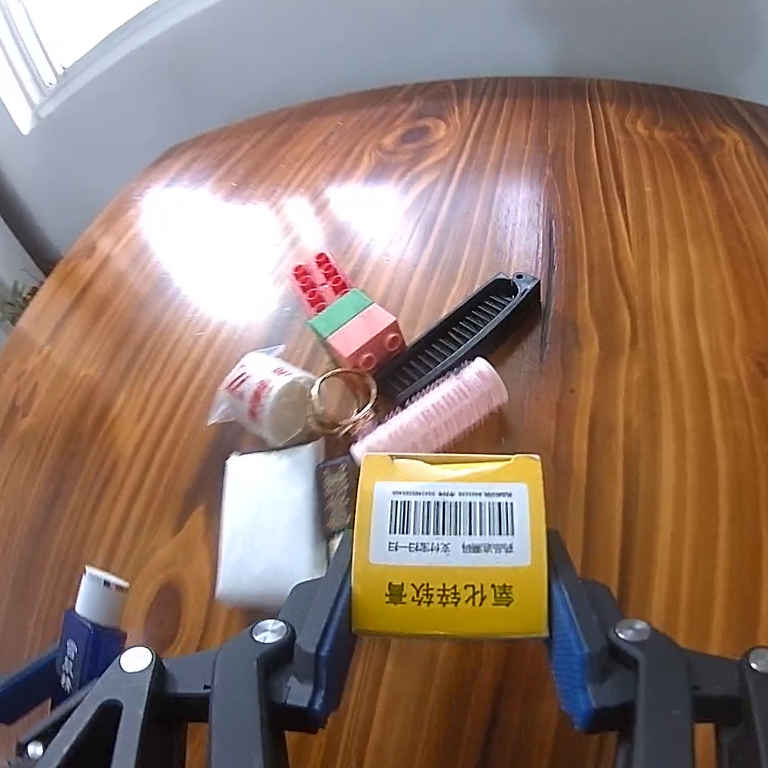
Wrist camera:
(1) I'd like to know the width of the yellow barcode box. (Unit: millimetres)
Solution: 42 mm.
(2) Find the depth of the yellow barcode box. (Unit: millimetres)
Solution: 100 mm.
